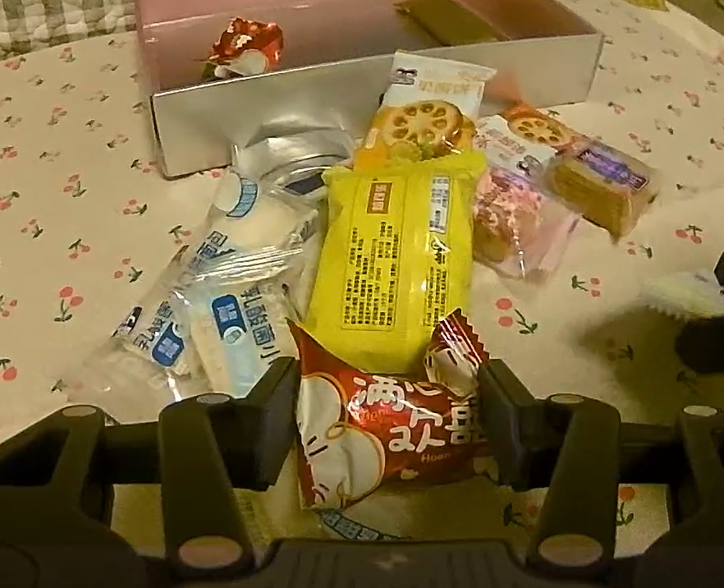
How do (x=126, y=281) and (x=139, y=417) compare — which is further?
(x=126, y=281)

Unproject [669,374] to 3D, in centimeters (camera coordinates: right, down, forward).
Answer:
(11.6, 3.3, 21.0)

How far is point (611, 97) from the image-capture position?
34.5cm

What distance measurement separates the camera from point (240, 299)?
0.198 m

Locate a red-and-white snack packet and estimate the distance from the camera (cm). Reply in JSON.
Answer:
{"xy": [386, 429], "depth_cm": 14.8}

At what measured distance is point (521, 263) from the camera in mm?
239

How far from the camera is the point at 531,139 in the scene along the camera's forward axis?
0.963ft

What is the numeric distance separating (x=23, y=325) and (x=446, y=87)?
0.687 feet

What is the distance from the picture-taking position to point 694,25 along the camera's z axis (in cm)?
44.7

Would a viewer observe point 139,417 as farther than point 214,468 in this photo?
Yes

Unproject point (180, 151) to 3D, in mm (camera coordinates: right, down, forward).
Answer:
(-87, -66, 276)

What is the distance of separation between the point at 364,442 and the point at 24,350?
0.509 feet

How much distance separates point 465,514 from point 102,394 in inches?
5.21

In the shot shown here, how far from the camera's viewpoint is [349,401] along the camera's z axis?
15.0 centimetres

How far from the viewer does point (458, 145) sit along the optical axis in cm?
24.2

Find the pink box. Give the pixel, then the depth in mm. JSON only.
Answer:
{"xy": [362, 1], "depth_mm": 431}

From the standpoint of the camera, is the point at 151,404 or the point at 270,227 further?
the point at 270,227

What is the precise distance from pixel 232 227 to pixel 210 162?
0.238 ft

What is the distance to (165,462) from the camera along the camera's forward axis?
0.270 ft
